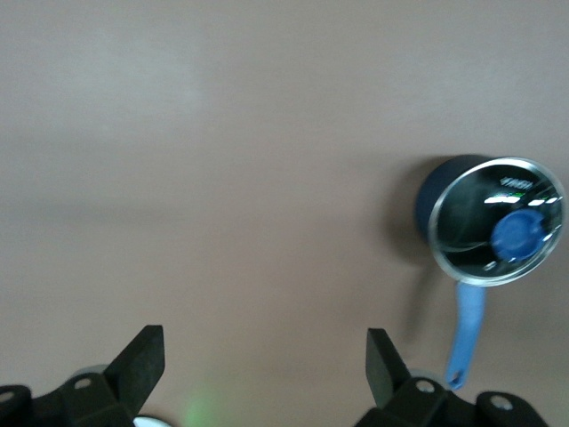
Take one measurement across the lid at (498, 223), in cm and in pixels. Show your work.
Physical size ≈ 15.5 cm
Endpoints: (462, 174), (532, 268)
Apparent size = sqrt((532 - 462)^2 + (268 - 174)^2) = 117 px
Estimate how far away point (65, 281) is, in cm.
56.8
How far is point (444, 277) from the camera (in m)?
0.557
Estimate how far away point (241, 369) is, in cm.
61.1
